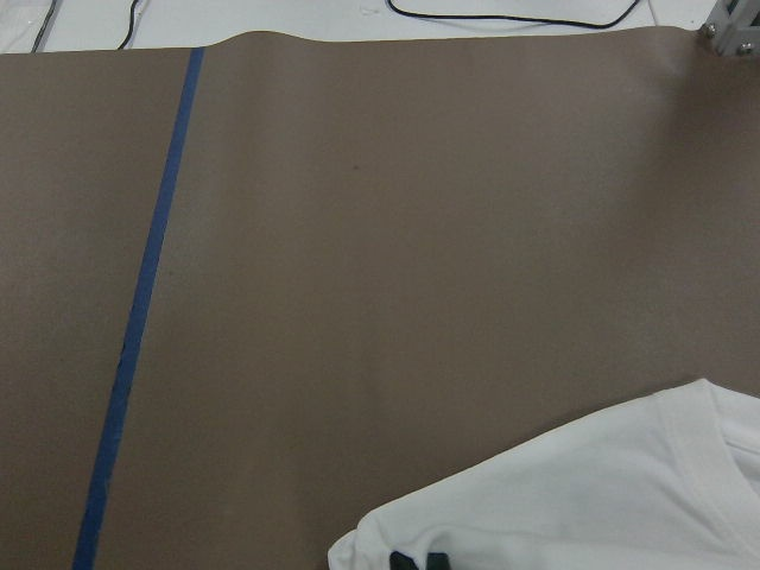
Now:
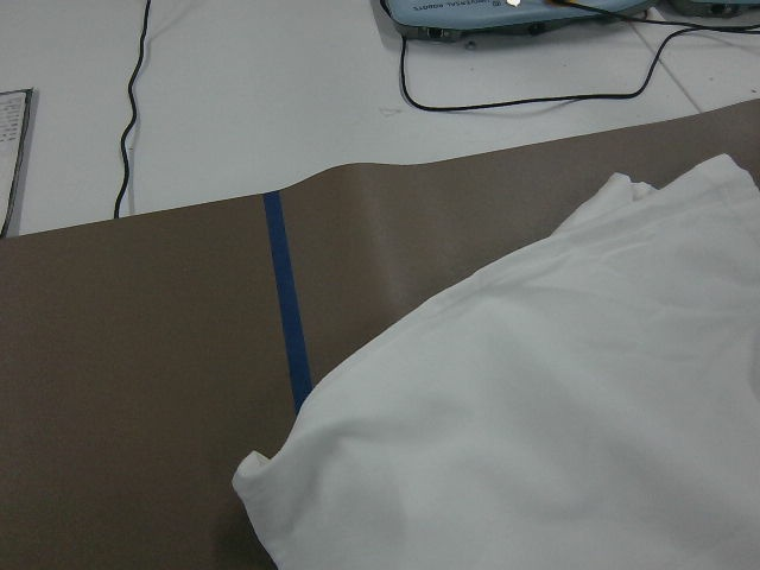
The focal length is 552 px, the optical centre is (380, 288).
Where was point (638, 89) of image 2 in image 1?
[611, 22]
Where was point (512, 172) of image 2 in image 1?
[403, 60]
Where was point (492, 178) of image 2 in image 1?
[383, 62]
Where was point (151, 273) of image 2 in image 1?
[86, 94]
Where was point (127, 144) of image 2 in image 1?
[136, 10]
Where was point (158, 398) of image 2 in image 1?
[61, 182]
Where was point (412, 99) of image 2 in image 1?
[392, 3]
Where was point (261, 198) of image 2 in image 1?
[190, 51]
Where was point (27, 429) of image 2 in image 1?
out of view
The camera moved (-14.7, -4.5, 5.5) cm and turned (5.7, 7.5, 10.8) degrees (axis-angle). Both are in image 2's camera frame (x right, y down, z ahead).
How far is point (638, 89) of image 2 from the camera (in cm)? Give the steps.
Same point in image 1: (611, 22)
Lens distortion: small
Without the rotation = (611, 22) rotated by (-5.7, -7.5, -10.8) degrees = (479, 67)
Disparity in x = 479 - 638 = -159 px
Pixels from centre = 479 - 380 = 99 px
Depth = (focal length · move right - pixels from centre · move ahead) / disparity = (552 · (-14.7) - 99 · 5.5) / (-159) = (-8114.4 - 544.5) / (-159) = -8658.9 / (-159) = 54.5 cm
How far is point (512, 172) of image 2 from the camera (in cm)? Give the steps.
Same point in image 1: (403, 60)
Lens distortion: small
Without the rotation = (403, 60) rotated by (-5.7, -7.5, -10.8) degrees = (294, 127)
Disparity in x = 294 - 512 = -218 px
Pixels from centre = 294 - 380 = -86 px
Depth = (focal length · move right - pixels from centre · move ahead) / disparity = (552 · (-14.7) - (-86) · 5.5) / (-218) = (-8114.4 - (-473)) / (-218) = -7641.4 / (-218) = 35.1 cm
